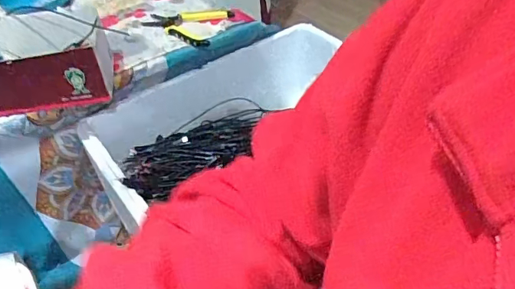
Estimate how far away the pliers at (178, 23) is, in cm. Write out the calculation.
Edges: (143, 25), (234, 17)
True span across the line of sight ≈ 17.6 cm
Span in pixels = √((234 - 143)² + (25 - 17)²) = 91 px
Focal length ≈ 450 px
Distance = focal length × true span / span in pixels = 450 × 17.6 / 91 = 87.0 cm
